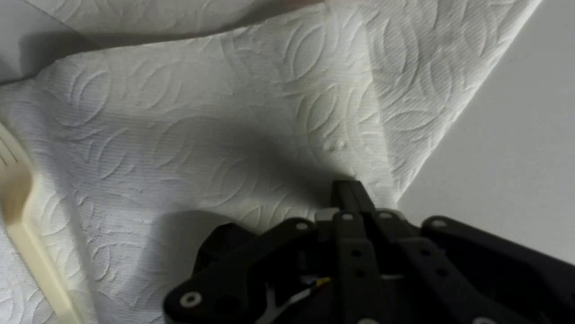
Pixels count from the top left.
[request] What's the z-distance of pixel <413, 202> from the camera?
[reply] 17.9 centimetres
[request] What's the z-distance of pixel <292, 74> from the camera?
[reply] 15.3 centimetres
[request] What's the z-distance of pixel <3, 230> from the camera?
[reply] 18.4 centimetres
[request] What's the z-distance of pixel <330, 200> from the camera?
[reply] 16.8 centimetres
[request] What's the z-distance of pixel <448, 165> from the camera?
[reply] 17.7 centimetres
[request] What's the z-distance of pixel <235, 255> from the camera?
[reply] 10.3 centimetres
